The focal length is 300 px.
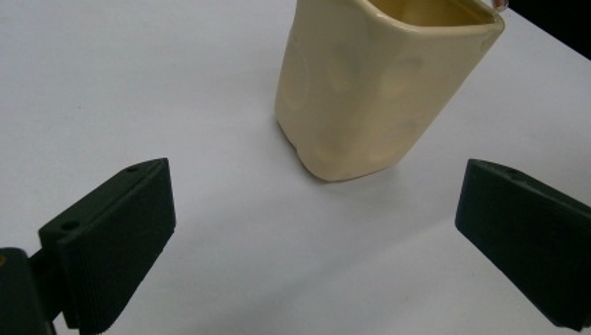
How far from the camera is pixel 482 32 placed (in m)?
0.136

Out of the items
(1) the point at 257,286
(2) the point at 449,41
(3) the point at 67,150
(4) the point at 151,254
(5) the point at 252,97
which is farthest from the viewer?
(5) the point at 252,97

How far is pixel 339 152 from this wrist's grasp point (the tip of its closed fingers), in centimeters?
6.4

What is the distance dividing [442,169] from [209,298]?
0.631ft

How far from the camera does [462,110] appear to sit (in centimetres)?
29.4

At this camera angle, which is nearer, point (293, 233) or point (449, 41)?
point (449, 41)

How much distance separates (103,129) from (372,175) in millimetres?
180

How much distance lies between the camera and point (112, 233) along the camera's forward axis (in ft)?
0.204

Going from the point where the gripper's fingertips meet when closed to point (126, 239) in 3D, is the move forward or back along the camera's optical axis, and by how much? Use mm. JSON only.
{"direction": "back", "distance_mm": 45}

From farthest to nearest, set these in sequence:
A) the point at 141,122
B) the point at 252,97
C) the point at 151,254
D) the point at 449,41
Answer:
the point at 252,97, the point at 141,122, the point at 449,41, the point at 151,254

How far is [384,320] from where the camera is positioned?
0.157 metres

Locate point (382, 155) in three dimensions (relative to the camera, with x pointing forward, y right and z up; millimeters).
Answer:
(194, 56, 8)

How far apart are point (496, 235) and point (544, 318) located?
0.497 feet

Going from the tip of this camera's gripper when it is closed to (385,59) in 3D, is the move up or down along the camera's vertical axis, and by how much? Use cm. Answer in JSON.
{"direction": "up", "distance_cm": 4.8}

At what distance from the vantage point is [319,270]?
165 millimetres

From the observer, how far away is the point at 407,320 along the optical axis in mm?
160

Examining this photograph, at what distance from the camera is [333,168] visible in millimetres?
184

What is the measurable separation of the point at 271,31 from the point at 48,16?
0.185 metres

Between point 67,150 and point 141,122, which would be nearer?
point 67,150

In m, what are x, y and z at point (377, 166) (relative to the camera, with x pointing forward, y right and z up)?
(0.206, 0.055, 0.001)

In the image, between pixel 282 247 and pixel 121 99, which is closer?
pixel 282 247

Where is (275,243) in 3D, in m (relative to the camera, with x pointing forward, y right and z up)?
(0.169, -0.011, -0.042)

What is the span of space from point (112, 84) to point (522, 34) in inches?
22.46

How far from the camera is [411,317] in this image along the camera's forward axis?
161 mm

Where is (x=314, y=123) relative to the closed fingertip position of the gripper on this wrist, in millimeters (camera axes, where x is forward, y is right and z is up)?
(63, 1, 27)

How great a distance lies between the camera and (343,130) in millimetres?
160

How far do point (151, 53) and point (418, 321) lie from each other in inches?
10.41
